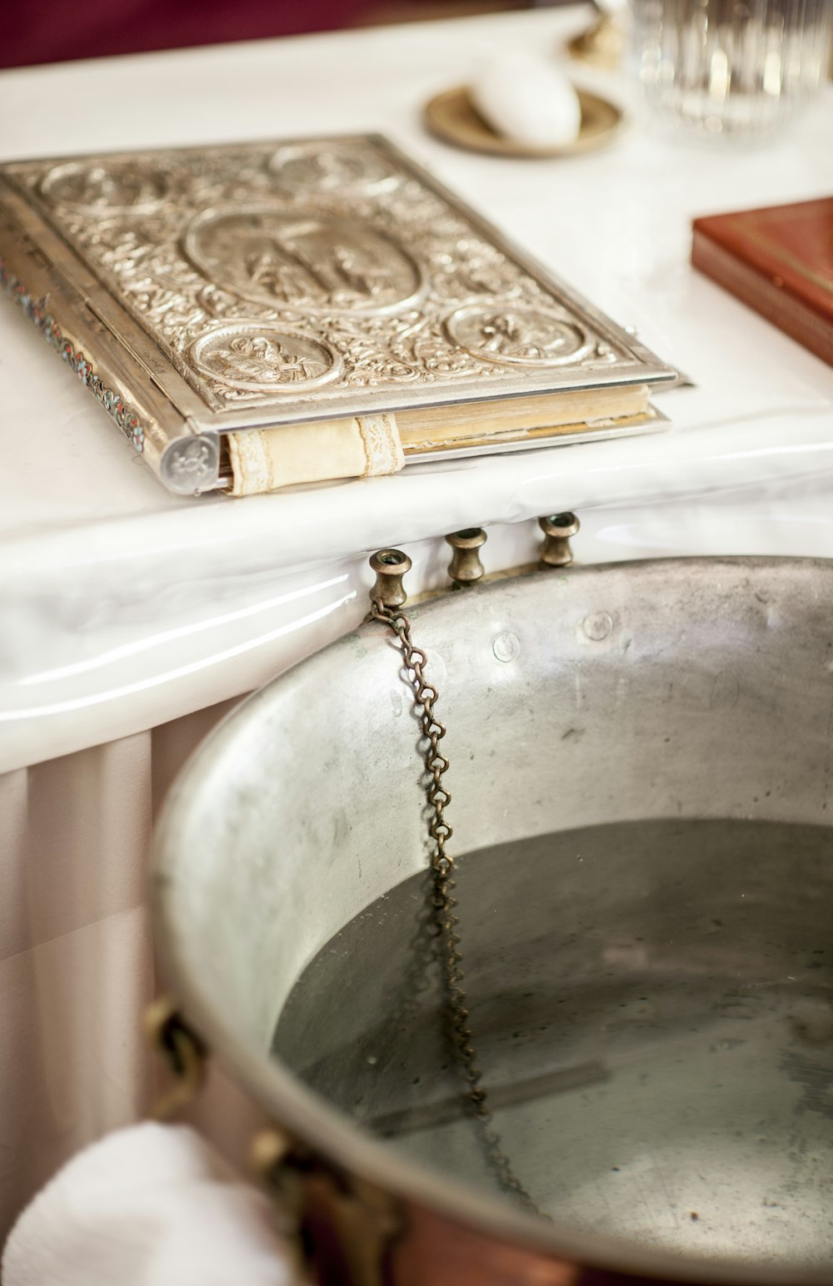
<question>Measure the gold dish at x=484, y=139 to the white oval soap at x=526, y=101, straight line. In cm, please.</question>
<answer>3.1 cm</answer>
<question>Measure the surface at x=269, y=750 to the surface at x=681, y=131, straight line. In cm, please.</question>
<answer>54.9 cm</answer>
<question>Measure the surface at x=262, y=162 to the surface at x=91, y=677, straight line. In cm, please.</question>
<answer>35.1 cm</answer>
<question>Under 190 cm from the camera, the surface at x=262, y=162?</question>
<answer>yes</answer>
